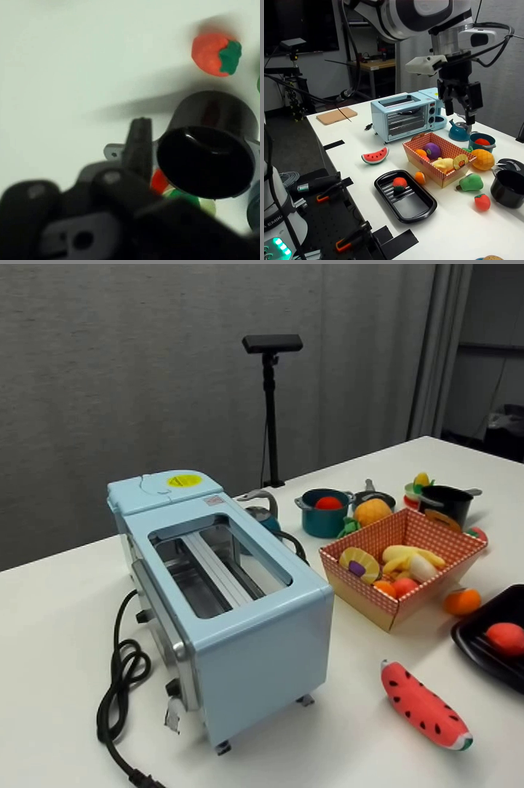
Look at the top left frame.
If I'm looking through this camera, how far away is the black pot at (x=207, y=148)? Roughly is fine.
0.59 metres
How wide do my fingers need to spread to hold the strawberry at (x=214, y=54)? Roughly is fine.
0.06 metres
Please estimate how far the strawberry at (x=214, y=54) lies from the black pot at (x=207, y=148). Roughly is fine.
0.16 metres
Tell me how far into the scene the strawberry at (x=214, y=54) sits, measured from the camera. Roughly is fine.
0.48 metres
